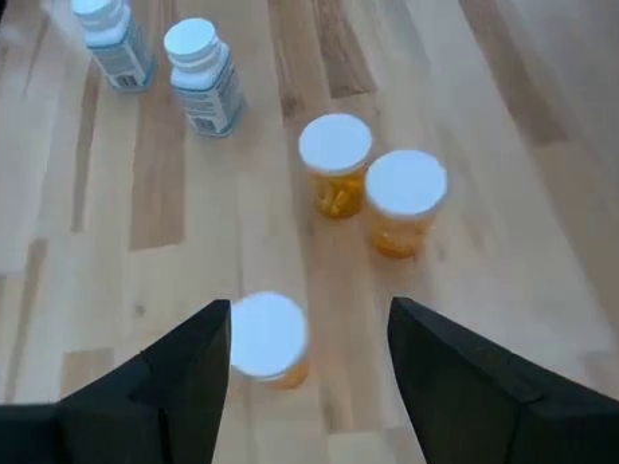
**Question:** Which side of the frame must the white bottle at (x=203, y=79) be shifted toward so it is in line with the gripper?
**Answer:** right

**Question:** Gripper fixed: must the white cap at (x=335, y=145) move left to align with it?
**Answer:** Yes.

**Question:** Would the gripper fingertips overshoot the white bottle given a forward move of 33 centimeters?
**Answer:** Yes.

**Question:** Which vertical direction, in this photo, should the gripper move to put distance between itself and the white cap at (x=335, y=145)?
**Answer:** down

